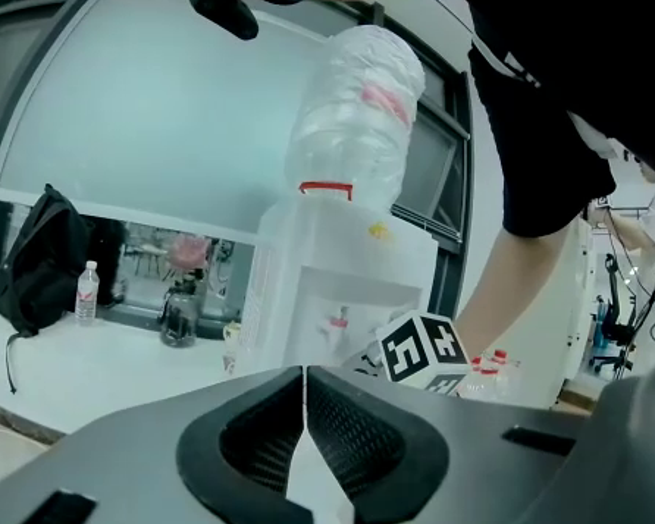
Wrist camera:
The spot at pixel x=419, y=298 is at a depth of forty-six centimetres.
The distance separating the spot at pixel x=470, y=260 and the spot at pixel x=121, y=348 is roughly one hundred ninety-three centimetres.
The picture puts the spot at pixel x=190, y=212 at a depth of eighty-eight centimetres.
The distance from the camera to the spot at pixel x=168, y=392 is fifty-two centimetres.
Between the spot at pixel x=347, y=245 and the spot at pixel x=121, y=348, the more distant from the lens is the spot at pixel x=121, y=348.
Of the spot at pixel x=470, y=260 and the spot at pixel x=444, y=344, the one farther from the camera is the spot at pixel x=470, y=260.
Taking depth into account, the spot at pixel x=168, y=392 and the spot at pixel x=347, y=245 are sixty-nine centimetres apart.
